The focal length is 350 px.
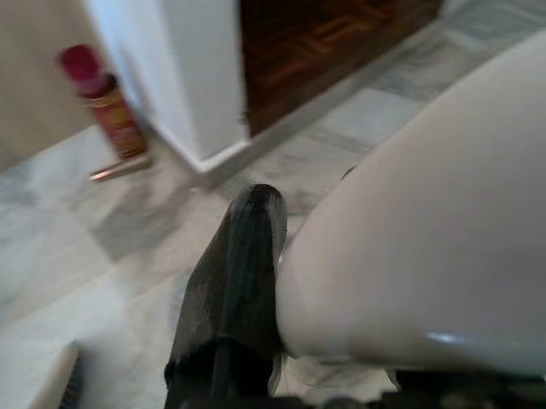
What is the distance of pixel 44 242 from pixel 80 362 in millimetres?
311

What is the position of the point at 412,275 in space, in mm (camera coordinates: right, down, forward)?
(27, 14, 66)

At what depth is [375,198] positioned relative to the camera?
0.069 metres

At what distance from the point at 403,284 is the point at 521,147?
31 mm

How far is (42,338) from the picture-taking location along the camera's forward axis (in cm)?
76.2

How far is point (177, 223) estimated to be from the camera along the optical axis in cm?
86.8

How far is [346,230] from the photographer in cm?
7.4

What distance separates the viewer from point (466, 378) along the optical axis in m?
0.073

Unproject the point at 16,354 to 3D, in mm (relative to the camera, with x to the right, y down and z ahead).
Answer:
(-554, 330, 750)

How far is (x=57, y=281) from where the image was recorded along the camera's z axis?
0.812m

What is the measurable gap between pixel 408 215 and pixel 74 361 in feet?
2.721

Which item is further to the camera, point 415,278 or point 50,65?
point 50,65

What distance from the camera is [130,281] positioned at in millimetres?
803

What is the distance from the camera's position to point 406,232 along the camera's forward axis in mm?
65

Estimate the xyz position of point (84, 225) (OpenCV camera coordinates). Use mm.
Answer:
(-477, 59, 873)

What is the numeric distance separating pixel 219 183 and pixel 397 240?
0.869 meters

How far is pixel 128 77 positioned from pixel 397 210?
3.207 feet

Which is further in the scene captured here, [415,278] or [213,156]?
[213,156]

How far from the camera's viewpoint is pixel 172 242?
843mm

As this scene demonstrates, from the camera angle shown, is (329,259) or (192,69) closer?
(329,259)

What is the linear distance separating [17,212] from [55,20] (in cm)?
48.8

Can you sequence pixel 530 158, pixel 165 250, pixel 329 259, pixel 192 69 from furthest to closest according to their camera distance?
pixel 165 250
pixel 192 69
pixel 329 259
pixel 530 158

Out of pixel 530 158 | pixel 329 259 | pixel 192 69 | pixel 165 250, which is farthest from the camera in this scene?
pixel 165 250
